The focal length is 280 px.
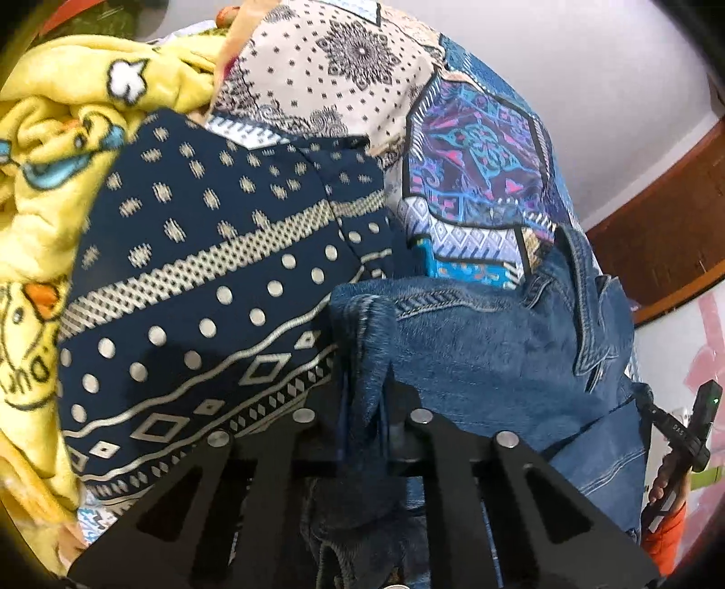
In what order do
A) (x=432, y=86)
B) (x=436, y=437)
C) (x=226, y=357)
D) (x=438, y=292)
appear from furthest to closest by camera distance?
(x=432, y=86) > (x=438, y=292) > (x=226, y=357) > (x=436, y=437)

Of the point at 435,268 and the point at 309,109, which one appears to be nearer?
the point at 435,268

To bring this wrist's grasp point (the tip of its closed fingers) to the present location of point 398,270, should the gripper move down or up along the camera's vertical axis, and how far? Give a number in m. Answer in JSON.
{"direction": "up", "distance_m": 0.050}

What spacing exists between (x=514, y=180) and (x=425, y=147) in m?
0.117

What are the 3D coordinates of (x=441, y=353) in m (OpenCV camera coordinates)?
(0.037, 0.030, 0.129)

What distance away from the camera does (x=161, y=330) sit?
3.84 inches

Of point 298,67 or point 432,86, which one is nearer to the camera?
point 298,67

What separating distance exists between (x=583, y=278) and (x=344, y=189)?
7.72 inches

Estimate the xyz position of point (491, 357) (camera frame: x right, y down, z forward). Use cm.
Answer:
(6.9, 3.5, 13.5)

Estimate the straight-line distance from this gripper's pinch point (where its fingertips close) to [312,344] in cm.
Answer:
2.9

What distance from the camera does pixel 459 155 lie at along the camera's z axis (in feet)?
0.890

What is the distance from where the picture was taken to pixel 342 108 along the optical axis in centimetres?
24.4

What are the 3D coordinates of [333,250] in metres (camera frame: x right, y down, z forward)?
(-0.018, -0.025, 0.167)

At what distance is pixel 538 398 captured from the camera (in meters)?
0.139

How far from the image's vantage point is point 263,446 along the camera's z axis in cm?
6.4

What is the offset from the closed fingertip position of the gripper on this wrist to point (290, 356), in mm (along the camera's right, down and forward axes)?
(-36, -2, 3)

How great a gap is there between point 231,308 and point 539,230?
0.278 metres

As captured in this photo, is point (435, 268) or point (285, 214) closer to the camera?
point (285, 214)

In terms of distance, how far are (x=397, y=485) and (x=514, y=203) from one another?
0.940 ft

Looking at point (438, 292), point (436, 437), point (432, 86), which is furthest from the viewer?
point (432, 86)

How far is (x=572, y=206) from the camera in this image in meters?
0.488

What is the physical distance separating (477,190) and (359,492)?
0.275m

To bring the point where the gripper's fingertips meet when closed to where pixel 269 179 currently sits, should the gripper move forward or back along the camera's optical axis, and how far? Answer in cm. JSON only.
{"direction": "forward", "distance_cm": 3.6}

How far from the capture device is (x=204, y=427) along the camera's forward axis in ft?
0.328

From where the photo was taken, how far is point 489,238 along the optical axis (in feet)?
0.747

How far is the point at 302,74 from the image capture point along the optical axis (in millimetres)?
206

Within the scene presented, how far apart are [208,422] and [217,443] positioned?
0.180 feet
